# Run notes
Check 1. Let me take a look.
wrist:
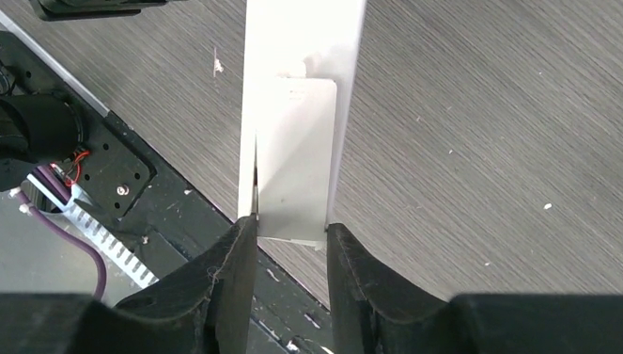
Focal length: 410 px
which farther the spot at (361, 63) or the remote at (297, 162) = The spot at (361, 63)
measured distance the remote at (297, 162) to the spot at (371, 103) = 0.190 metres
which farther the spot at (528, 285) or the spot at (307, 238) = The spot at (528, 285)
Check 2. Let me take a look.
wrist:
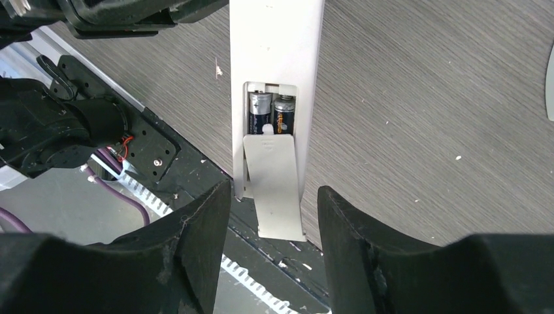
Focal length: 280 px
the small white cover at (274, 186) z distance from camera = 0.138 metres
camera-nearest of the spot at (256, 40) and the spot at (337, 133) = The spot at (256, 40)
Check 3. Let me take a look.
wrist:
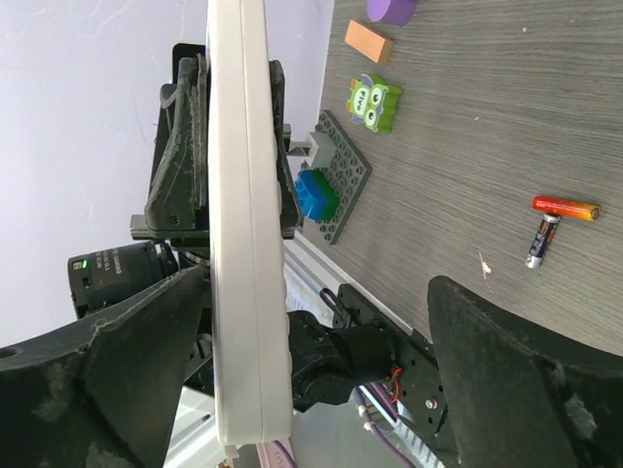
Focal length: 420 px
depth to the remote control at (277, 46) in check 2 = 0.111 metres
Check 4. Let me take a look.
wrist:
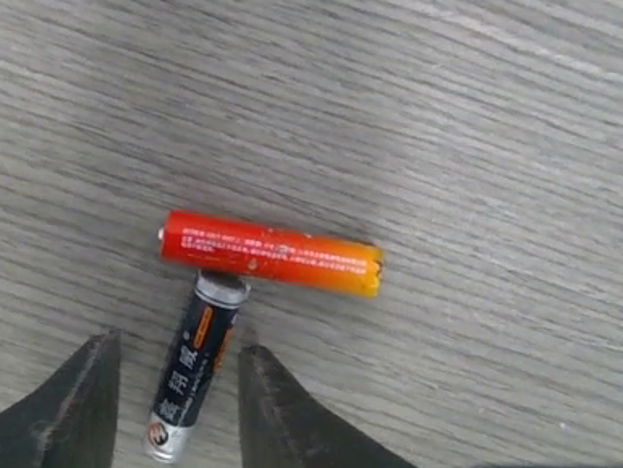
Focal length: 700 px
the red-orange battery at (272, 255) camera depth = 0.136 metres
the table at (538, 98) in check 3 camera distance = 0.305 metres
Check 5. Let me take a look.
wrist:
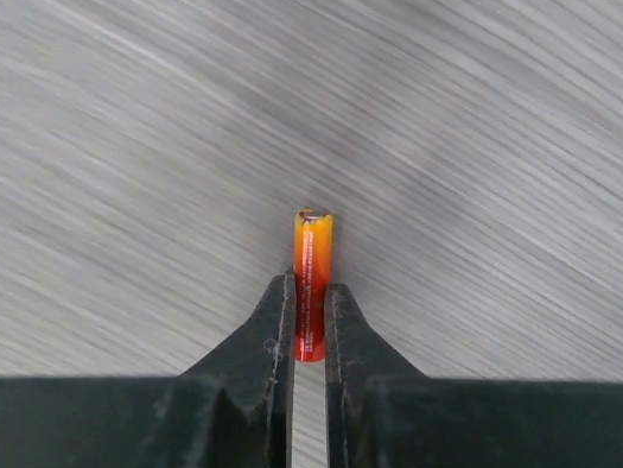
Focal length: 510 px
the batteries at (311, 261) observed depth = 0.140 metres
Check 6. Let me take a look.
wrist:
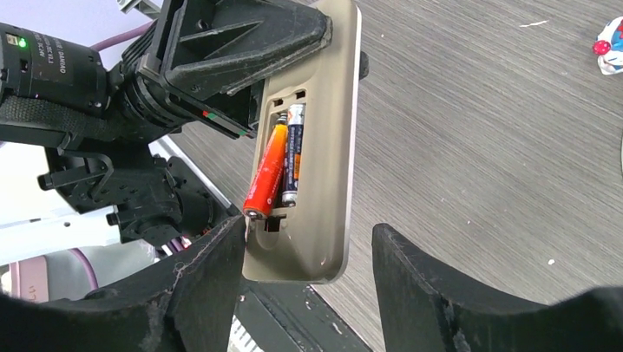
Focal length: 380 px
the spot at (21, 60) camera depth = 0.208 metres
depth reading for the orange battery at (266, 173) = 0.156 metres
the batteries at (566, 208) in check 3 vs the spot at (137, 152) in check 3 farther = The spot at (137, 152) in check 3
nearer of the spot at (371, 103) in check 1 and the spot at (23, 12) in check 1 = The spot at (371, 103) in check 1
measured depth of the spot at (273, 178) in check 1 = 0.141 metres
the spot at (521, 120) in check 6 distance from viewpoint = 0.377 metres
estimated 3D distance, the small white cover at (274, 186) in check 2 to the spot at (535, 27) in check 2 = 0.278 metres
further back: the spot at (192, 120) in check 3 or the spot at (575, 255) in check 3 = The spot at (575, 255) in check 3
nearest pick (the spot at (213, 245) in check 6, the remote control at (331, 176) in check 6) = The spot at (213, 245) in check 6
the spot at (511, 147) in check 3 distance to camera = 0.327 metres
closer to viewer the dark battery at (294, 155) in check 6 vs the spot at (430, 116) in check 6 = The dark battery at (294, 155) in check 6
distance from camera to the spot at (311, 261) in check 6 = 0.139 metres
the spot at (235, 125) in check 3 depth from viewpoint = 0.133 metres
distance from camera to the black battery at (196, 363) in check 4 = 0.142 metres
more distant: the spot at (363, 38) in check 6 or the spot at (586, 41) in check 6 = The spot at (363, 38) in check 6
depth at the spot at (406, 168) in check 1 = 0.320 metres
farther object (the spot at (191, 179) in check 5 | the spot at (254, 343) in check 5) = The spot at (191, 179) in check 5
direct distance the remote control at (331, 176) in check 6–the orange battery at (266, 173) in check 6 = 0.029 metres
